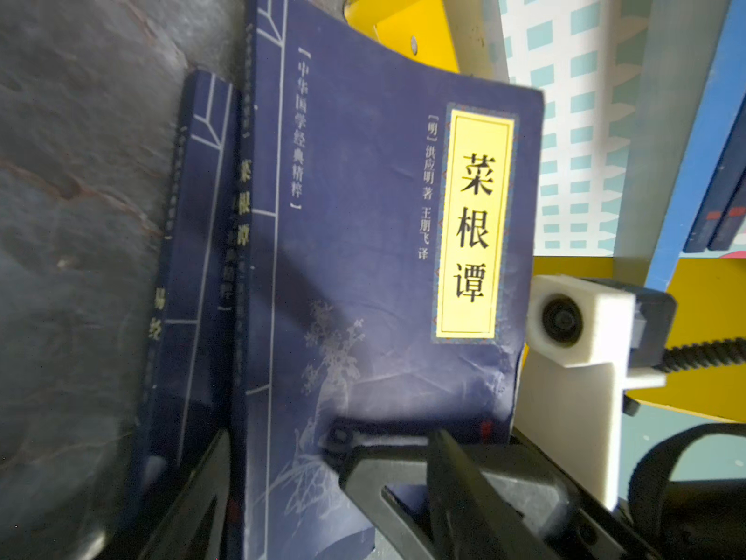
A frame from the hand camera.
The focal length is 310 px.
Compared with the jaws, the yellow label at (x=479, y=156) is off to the right.
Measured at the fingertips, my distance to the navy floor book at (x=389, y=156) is 9.9cm.
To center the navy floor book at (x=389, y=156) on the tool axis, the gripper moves 2.5cm right and 7.1cm up.
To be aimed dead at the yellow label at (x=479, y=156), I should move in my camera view up.
